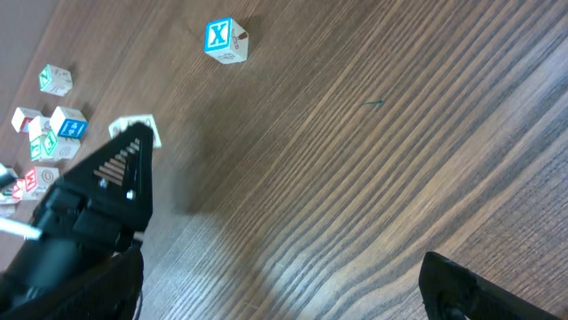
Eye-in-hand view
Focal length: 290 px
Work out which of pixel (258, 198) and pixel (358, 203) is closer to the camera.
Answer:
Pixel (358, 203).
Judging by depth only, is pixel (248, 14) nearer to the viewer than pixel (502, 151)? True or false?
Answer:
False.
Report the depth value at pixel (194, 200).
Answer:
Roughly 299 mm.
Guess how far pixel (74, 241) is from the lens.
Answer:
Roughly 186 mm.
